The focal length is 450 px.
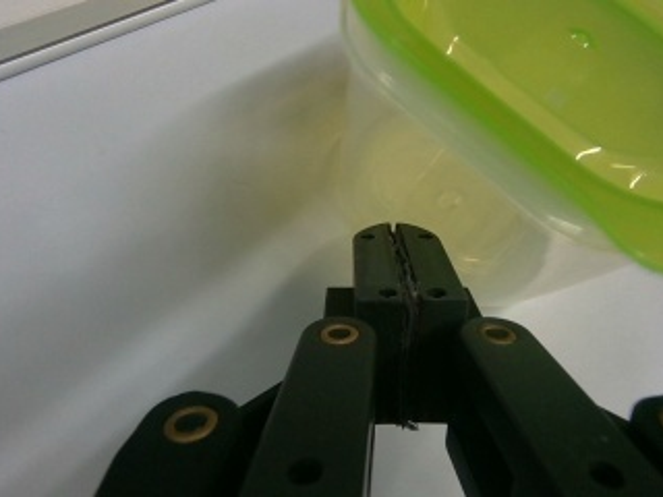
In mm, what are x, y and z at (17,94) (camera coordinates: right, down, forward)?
(-87, -43, 128)

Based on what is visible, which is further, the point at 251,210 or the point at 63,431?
the point at 251,210

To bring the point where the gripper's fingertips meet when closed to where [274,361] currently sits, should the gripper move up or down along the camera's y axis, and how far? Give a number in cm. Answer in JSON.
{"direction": "down", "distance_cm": 1.9}

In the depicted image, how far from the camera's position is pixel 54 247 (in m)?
0.11

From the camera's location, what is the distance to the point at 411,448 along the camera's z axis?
0.10m

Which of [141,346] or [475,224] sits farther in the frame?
[475,224]

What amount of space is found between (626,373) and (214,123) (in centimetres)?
14.3

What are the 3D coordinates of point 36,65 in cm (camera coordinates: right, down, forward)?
(-8.5, -5.3, 13.2)

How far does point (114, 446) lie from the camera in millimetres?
94

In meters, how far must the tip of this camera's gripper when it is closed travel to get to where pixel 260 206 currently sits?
0.04

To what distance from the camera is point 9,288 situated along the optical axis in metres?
0.10

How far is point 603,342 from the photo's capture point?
130 millimetres

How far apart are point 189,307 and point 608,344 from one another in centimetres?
11.9

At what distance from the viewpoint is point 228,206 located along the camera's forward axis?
12.5 cm

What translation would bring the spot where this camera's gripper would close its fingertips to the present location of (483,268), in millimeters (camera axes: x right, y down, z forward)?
(29, -2, 12)

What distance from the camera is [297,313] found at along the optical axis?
0.12 metres

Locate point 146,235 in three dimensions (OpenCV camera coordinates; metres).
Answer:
(-0.047, -0.003, 0.116)

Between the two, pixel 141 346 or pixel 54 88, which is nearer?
pixel 141 346

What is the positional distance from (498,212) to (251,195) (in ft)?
0.24

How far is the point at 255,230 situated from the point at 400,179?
0.147 ft

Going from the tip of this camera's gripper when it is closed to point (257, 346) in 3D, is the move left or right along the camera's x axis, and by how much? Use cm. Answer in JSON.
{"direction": "left", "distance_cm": 3.2}

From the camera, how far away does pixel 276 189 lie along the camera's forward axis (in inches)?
5.16

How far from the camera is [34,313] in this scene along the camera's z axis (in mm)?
103

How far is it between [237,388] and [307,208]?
5.3cm

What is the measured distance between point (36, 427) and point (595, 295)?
151 millimetres
